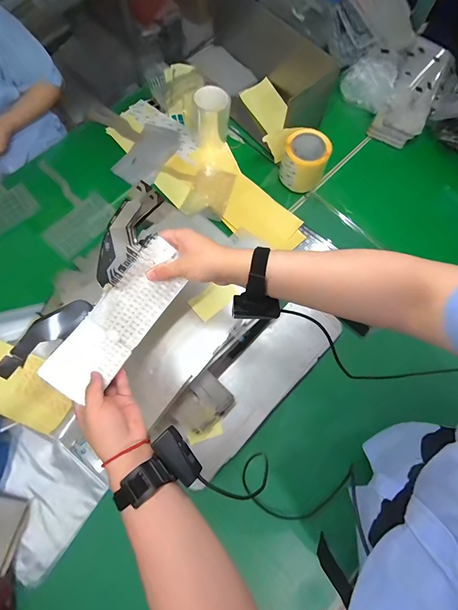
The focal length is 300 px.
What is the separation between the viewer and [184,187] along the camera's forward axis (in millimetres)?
797

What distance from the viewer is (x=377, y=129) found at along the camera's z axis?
0.869 metres

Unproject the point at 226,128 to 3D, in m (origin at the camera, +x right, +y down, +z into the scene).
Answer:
(-0.006, -0.493, 0.836)

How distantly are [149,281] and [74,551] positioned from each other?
63.7cm

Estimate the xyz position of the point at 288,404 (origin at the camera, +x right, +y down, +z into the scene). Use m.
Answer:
(0.121, 0.203, 0.610)

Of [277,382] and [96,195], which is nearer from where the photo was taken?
[277,382]

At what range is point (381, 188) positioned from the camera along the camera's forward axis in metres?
1.037

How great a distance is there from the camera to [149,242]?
0.423 meters

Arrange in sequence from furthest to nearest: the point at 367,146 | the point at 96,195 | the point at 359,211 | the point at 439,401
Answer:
the point at 359,211, the point at 367,146, the point at 96,195, the point at 439,401

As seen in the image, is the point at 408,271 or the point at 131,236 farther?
the point at 131,236

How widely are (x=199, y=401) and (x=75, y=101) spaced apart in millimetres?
2101

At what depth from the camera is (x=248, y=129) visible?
982 millimetres

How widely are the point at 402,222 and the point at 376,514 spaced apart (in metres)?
1.009

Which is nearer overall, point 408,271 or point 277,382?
point 408,271

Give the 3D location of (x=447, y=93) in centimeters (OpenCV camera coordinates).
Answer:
(69.1, -67.1, 94.9)

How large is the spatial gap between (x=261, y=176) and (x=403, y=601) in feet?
2.892

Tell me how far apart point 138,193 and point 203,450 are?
481mm

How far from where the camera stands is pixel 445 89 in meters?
0.953

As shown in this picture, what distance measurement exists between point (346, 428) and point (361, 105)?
0.909m

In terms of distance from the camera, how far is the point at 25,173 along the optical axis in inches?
32.56

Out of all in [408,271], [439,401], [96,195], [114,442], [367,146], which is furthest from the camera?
[367,146]

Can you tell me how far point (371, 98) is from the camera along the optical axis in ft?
2.831

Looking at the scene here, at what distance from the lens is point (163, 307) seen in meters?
0.458
